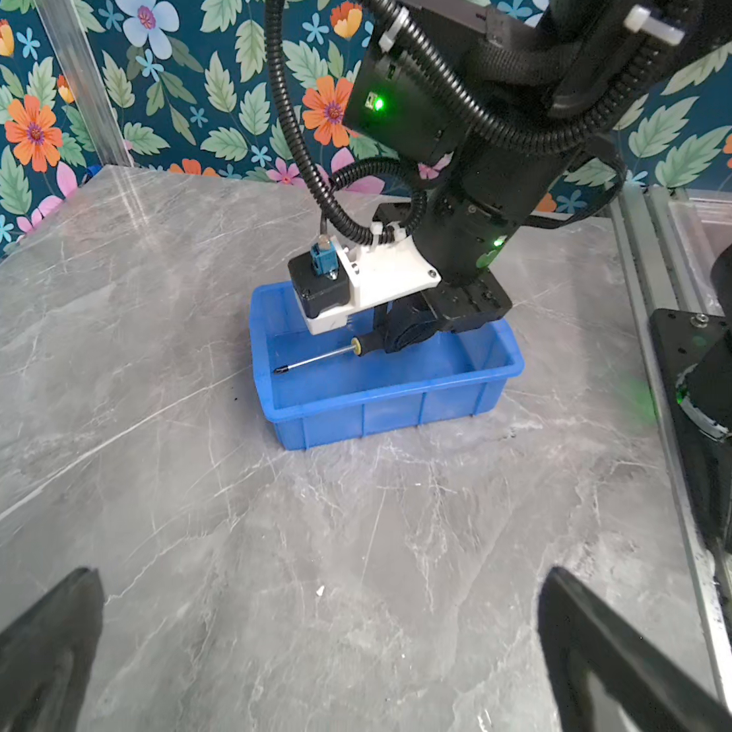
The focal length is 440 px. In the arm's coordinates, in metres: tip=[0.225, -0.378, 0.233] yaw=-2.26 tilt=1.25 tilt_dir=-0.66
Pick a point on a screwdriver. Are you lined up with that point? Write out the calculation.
Screwdriver: at (322, 356)
Where the gripper would land if lowered straight down: (354, 728)
Offset right in the image ~ -0.017 m
Offset up in the image ~ 0.252 m
Image right, in the arm's axes = (cos(yaw), sin(yaw)) = (cos(-2.26), sin(-2.26)) = (-0.636, -0.772)
Image up, in the arm's axes = (-sin(yaw), cos(yaw)) = (0.772, -0.636)
Move = offset right * image right + offset up * image up = -0.017 * (-0.636, -0.772) + 0.252 * (0.772, -0.636) = (0.205, -0.147) m
Goal = tip + move = (0.225, -0.378) + (0.205, -0.147) = (0.430, -0.525) m
Length of the move = sqrt(0.205**2 + (-0.147)**2) = 0.252 m
Lined up (within 0.02 m)? 0.252 >= 0.02, so no
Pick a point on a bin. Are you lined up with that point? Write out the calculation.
Bin: at (373, 412)
Where the gripper would land if lowered straight down: (354, 728)
Offset right in the image ~ 0.025 m
Offset up in the image ~ 0.176 m
Image right, in the arm's axes = (cos(yaw), sin(yaw)) = (cos(-2.26), sin(-2.26)) = (-0.636, -0.772)
Image up, in the arm's axes = (-sin(yaw), cos(yaw)) = (0.772, -0.636)
Move = offset right * image right + offset up * image up = 0.025 * (-0.636, -0.772) + 0.176 * (0.772, -0.636) = (0.120, -0.131) m
Goal = tip + move = (0.225, -0.378) + (0.120, -0.131) = (0.345, -0.509) m
Length of the move = sqrt(0.120**2 + (-0.131)**2) = 0.178 m
Lined up (within 0.02 m)? 0.178 >= 0.02, so no
